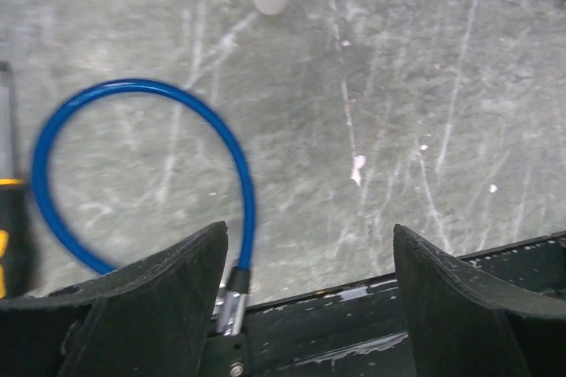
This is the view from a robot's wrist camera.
Tell me the distance from the viewpoint to the yellow-handled screwdriver seen at (12, 247). 10.8 inches
Is the yellow-handled screwdriver seen at (12, 247) left or right of the gripper, and by how much? left: 9.8 inches
